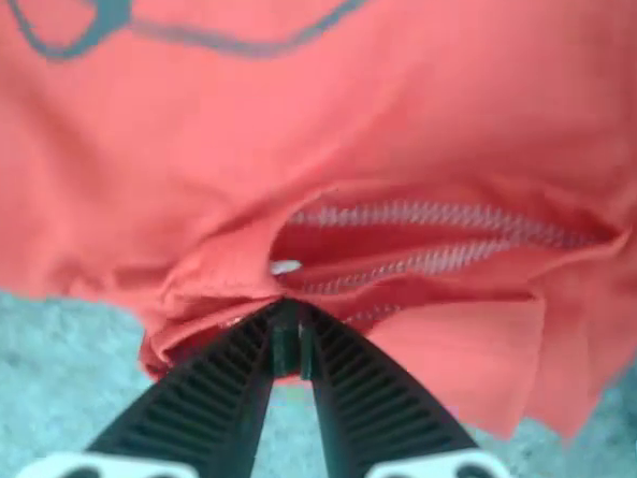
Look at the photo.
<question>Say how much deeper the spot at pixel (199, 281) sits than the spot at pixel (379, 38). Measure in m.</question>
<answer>0.02 m</answer>
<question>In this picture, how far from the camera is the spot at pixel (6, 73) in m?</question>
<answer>0.12 m</answer>
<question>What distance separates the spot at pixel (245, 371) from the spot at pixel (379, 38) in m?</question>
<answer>0.08 m</answer>
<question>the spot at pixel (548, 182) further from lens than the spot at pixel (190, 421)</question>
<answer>Yes</answer>
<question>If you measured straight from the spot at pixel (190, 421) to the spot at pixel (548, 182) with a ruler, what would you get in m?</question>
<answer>0.10 m</answer>
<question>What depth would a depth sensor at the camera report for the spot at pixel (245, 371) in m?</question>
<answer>0.10 m</answer>
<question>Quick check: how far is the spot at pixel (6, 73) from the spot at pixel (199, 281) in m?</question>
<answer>0.07 m</answer>
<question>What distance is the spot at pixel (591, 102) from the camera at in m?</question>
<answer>0.11 m</answer>
